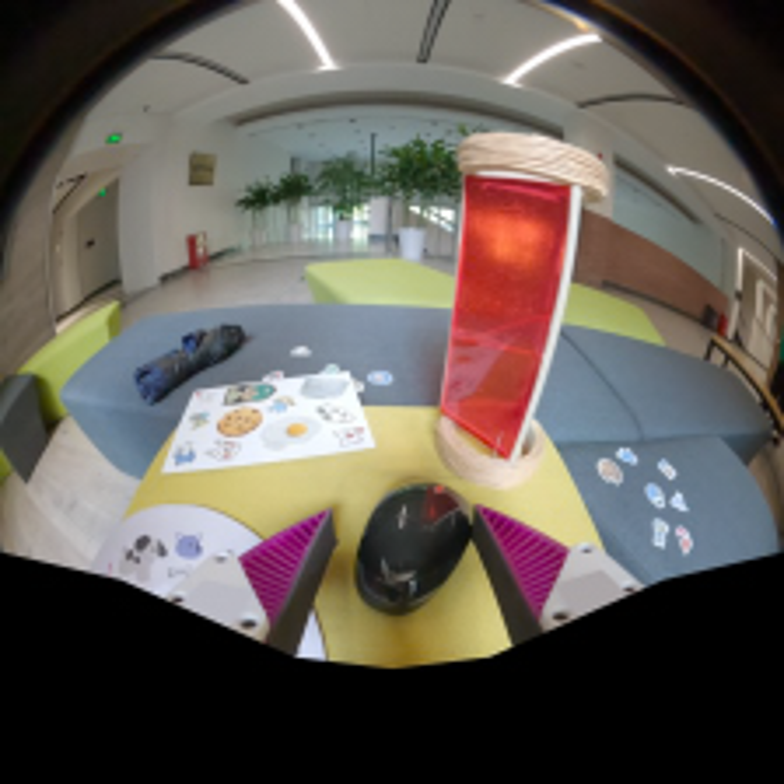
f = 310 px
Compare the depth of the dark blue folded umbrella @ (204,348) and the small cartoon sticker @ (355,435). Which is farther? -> dark blue folded umbrella
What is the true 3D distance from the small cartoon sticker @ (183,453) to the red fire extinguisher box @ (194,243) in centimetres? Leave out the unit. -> 525.5
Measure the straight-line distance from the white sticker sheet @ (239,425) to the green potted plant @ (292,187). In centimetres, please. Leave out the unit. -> 624.2
